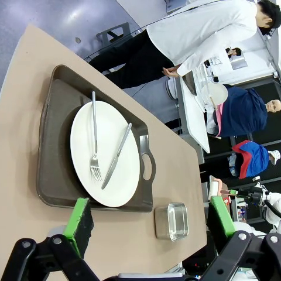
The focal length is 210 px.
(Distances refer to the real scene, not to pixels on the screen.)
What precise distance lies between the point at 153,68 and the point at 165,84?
241.7cm

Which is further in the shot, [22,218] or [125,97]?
[125,97]

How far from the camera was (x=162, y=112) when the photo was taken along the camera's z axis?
322.5 cm

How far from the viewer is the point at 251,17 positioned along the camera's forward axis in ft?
3.15

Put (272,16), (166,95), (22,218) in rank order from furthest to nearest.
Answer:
1. (166,95)
2. (272,16)
3. (22,218)

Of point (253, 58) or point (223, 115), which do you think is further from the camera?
point (253, 58)

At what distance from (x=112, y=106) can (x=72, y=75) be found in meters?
0.15

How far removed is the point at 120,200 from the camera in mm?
497

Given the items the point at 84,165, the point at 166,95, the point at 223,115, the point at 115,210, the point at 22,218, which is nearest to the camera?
the point at 22,218

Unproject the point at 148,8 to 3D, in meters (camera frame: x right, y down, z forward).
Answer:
(0.118, -2.235, 3.128)

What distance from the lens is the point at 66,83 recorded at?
0.45 meters

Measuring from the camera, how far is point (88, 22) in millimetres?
2042

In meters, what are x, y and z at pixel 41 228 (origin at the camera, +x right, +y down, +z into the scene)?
(-0.169, 0.148, 0.315)

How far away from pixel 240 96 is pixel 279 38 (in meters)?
2.41

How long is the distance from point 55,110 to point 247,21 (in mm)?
1132

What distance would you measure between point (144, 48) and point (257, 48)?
4555 mm

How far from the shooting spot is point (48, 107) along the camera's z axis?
1.273ft

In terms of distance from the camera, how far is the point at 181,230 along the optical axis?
2.465 feet

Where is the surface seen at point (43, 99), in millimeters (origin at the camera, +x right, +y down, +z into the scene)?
(-191, -80, 385)

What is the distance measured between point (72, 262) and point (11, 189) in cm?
27.1

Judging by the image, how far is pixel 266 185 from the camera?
3999 mm

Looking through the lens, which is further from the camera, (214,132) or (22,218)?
(214,132)

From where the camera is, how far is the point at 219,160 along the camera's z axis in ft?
10.32
